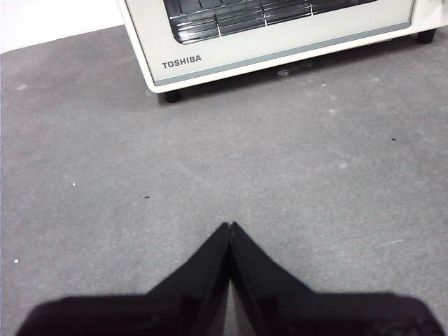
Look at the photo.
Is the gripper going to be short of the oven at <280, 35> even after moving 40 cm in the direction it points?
No.
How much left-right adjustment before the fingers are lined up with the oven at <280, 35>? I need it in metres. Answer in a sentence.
The left-right offset of the oven at <280, 35> with respect to the end effector is 0.054 m right.
